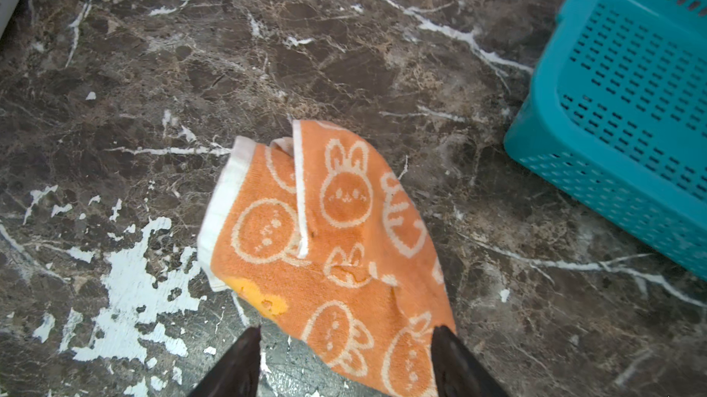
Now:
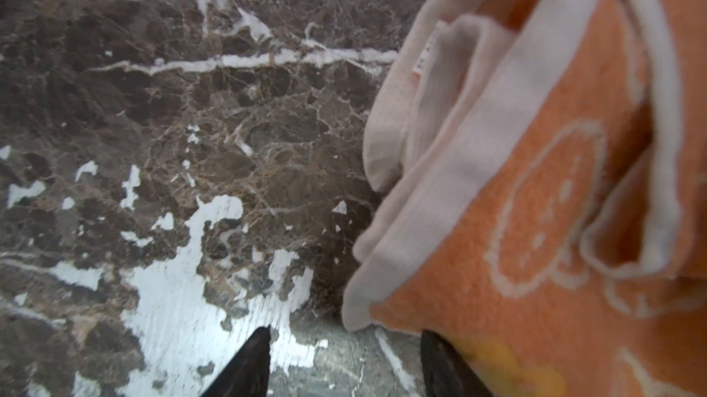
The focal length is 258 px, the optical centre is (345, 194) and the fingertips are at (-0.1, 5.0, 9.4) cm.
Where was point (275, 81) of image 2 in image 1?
[195, 161]
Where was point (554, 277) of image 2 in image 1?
[283, 259]
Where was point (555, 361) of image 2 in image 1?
[283, 294]
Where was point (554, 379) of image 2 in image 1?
[282, 302]
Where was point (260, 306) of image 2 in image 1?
[173, 276]
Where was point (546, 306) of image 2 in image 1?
[278, 270]
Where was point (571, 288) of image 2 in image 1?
[296, 265]
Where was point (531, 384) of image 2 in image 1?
[271, 305]
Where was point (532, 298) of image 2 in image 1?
[268, 265]
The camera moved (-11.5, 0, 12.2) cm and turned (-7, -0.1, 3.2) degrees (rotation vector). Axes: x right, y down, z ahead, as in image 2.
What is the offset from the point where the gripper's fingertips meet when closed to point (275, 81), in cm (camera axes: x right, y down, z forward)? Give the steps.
In image 1: (195, 161)
Lens distortion: small
Without the rotation = (195, 161) rotated by (7, 0.1, -3.2) degrees = (190, 137)
Parallax in x = 190 - 275 = -85 px
Pixels from centre = 190 - 345 = -155 px
Depth = (focal length × move right - pixels from centre × move ahead) / parallax = (258 × (-11.5) - (-155) × 12.2) / (-85) = (-2967 - (-1891)) / (-85) = -1076 / (-85) = 12.7 cm
Right of the camera ≈ -3.4 cm
Down from the camera ≈ -5.2 cm
From the fingertips = (right, down, depth) - fingertips = (-3.4, -5.2, 12.7) - (-0.1, 5.0, 9.4) = (-3.3, -10.2, 3.3) cm
Is that point where the fingertips would close? no
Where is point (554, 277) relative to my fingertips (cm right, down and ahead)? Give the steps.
In image 1: (283, 259)
Lens distortion: small
Without the rotation = (283, 259) rotated by (7, 0.1, -3.2) degrees = (288, 230)
Parallax in x = 288 - 554 = -266 px
Pixels from centre = 288 - 345 = -57 px
Depth = (focal length × move right - pixels from centre × move ahead) / parallax = (258 × (-11.5) - (-57) × 12.2) / (-266) = (-2967 - (-695.4)) / (-266) = -2271.6 / (-266) = 8.5 cm
Right of the camera ≈ 6.9 cm
Down from the camera ≈ 2.6 cm
From the fingertips = (right, down, depth) - fingertips = (6.9, 2.6, 8.5) - (-0.1, 5.0, 9.4) = (7.0, -2.4, -0.9) cm
Is that point where the fingertips would close? no
